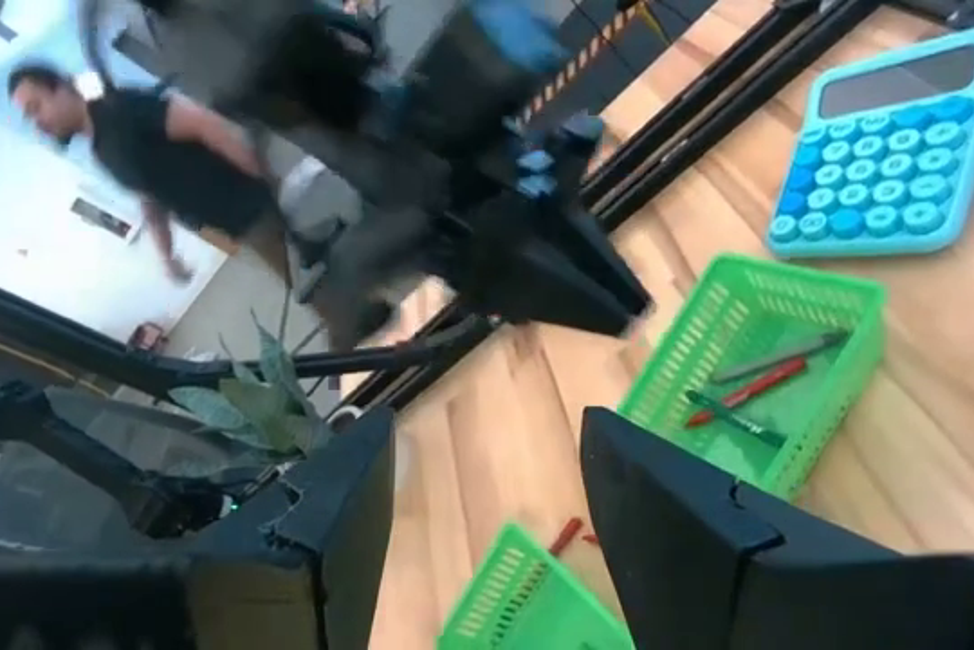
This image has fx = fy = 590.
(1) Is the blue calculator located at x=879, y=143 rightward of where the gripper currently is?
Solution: Yes.
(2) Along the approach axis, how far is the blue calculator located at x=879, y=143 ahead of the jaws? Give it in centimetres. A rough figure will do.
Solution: 31
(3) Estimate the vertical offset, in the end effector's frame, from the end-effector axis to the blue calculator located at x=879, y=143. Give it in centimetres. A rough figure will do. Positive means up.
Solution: 4
